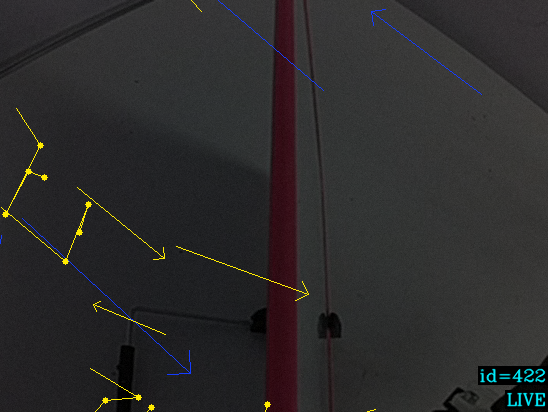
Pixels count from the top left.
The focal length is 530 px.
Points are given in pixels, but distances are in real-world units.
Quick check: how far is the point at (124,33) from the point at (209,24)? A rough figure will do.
~110 mm
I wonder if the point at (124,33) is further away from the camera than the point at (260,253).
yes
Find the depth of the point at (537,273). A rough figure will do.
~543 mm
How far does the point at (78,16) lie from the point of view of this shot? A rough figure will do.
~581 mm
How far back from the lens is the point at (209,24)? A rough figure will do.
~630 mm
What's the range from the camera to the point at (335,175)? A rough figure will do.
~535 mm
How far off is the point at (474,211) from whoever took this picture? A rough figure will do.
~566 mm
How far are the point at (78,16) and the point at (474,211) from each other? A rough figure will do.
~519 mm
